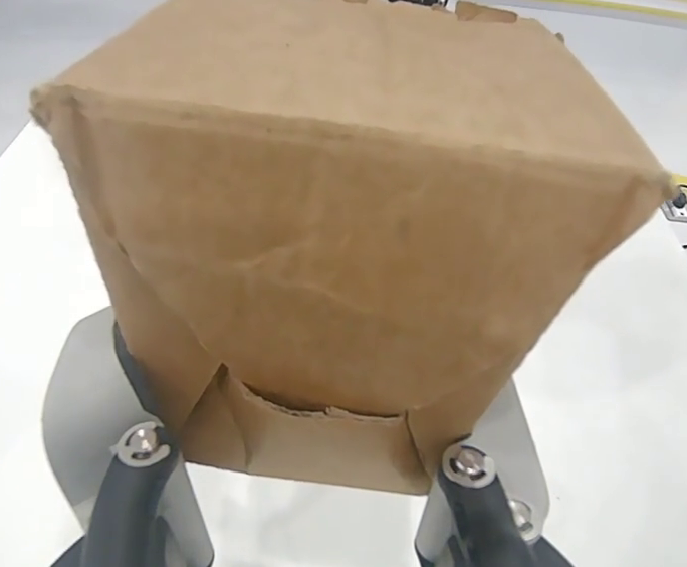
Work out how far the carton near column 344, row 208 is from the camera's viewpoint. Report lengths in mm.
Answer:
~63 millimeters
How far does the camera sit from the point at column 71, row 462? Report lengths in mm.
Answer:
~80 millimeters
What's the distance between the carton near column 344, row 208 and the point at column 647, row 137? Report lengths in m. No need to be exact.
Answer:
~2.11 meters
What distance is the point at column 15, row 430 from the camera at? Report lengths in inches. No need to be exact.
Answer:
~10 inches
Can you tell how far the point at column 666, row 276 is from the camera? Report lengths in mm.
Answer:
~396 millimeters
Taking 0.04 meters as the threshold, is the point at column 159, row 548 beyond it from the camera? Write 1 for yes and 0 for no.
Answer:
1
